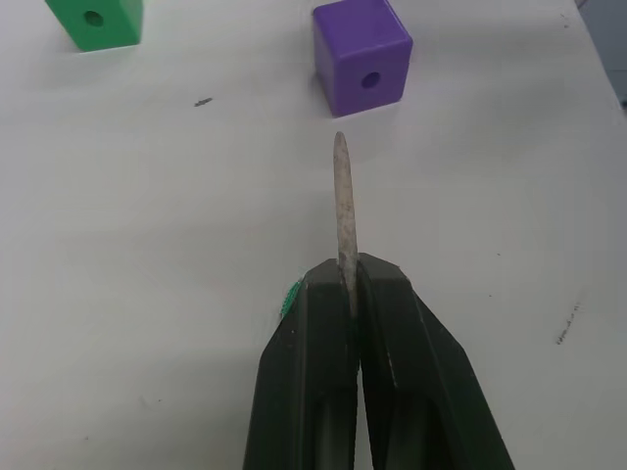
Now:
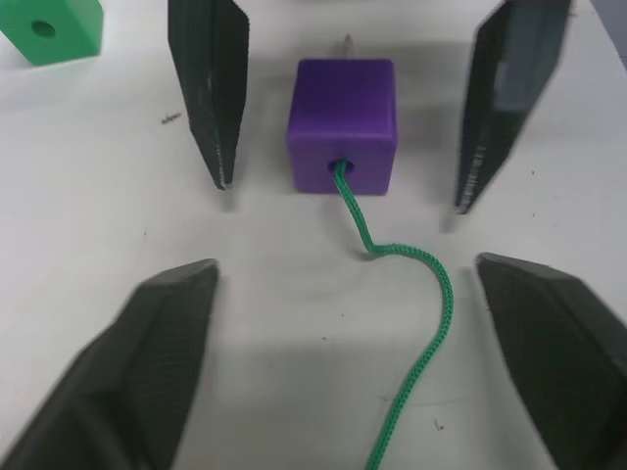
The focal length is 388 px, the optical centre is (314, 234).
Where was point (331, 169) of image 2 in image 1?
moved
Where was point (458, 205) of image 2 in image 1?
moved
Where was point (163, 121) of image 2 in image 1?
[196, 104]
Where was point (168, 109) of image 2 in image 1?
[201, 94]
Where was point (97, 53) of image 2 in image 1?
[138, 41]
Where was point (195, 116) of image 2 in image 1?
moved
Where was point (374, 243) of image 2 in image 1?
moved
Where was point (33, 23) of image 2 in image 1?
[86, 13]
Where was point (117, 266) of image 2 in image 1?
[155, 227]
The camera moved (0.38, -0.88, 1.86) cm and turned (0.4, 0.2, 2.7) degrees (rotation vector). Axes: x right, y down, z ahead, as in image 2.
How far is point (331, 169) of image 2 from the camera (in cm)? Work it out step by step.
Same point in image 1: it moved, so can't triangulate
Depth ~ 11.1 cm
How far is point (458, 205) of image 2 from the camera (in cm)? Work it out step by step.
Same point in image 1: it moved, so can't triangulate
Depth ~ 10.4 cm
